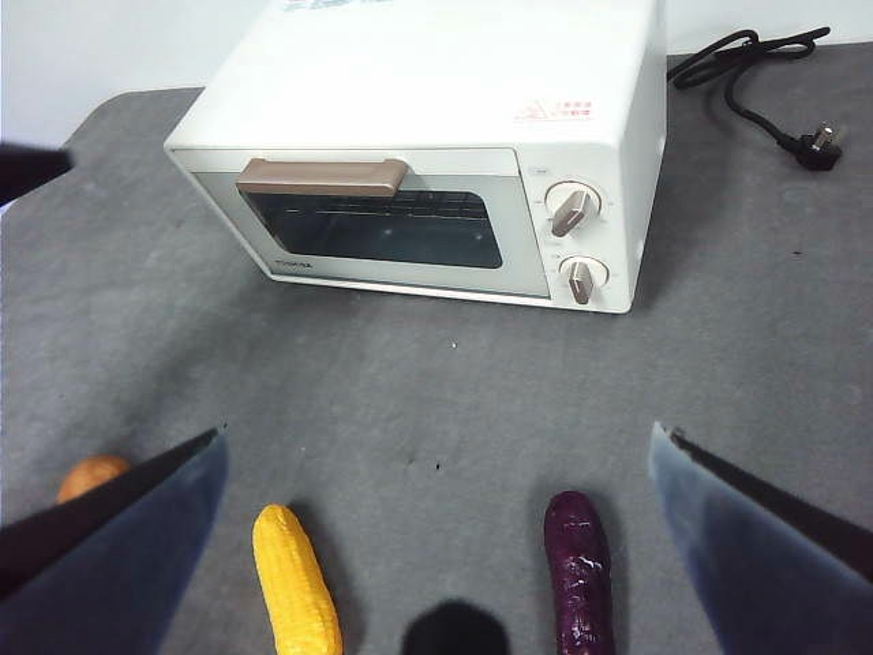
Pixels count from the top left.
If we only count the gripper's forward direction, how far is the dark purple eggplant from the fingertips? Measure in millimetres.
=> 200 mm
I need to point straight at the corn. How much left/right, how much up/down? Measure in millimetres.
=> left 101 mm, down 253 mm
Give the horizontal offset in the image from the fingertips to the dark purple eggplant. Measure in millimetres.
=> right 84 mm
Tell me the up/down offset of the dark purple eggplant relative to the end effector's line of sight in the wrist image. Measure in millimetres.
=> down 205 mm
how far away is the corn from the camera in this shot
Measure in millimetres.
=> 419 mm
